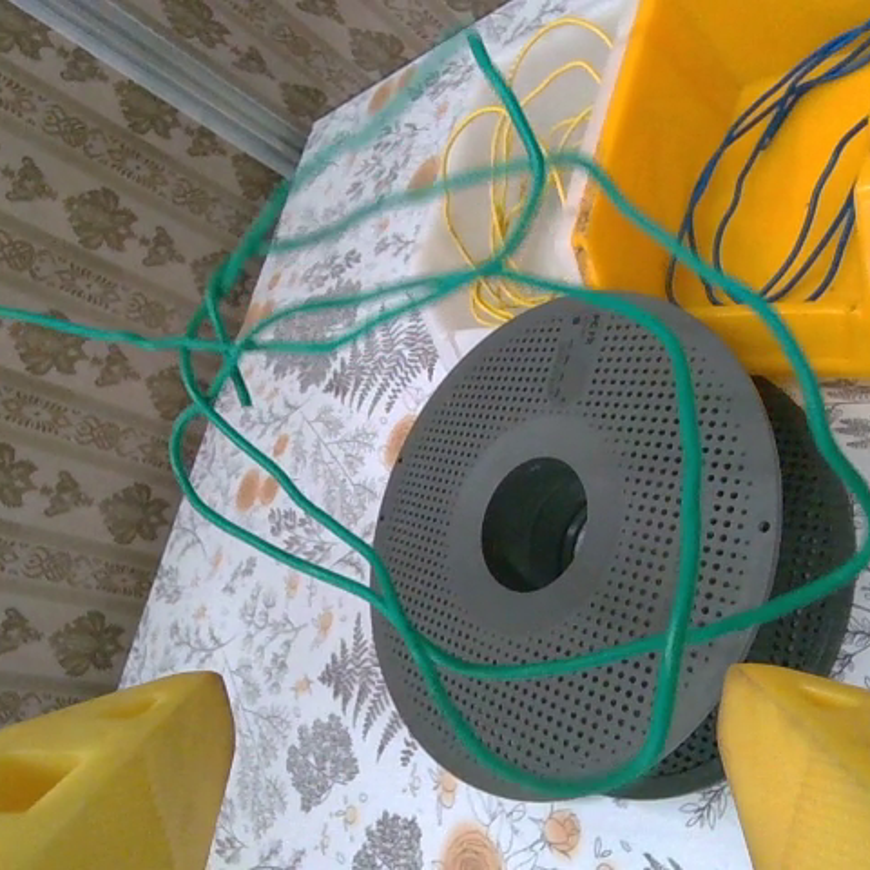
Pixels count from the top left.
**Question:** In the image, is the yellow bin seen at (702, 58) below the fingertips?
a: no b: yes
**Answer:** a

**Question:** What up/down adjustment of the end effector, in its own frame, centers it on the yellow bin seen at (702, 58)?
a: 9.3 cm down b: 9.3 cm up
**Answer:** b

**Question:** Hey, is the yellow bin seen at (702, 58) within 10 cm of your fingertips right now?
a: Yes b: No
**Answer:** b

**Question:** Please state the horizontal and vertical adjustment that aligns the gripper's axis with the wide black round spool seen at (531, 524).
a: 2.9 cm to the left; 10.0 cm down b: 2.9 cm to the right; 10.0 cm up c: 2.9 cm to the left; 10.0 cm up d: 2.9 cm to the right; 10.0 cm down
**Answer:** d

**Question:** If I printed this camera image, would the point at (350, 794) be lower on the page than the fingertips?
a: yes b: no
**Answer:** a

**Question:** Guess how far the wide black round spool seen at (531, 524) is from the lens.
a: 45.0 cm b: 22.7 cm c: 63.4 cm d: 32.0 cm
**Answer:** d

